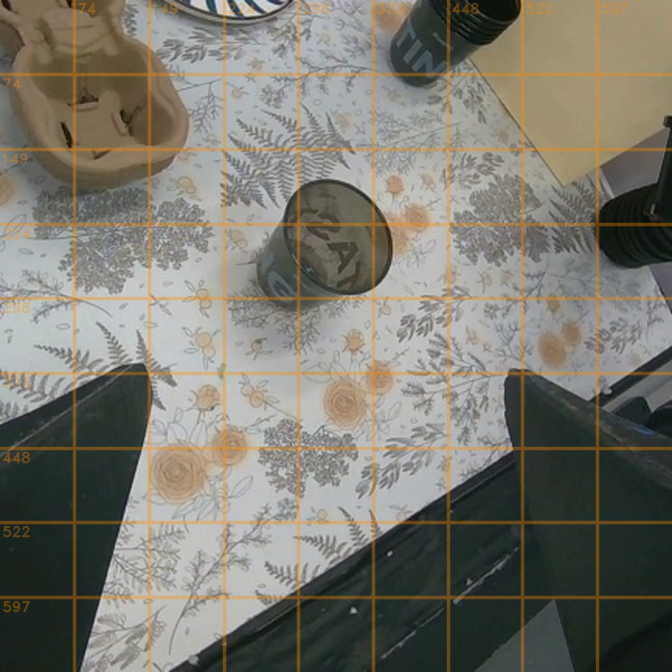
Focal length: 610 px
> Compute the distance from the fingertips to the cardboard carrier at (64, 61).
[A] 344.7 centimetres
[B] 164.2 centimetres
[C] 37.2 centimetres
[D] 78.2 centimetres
C
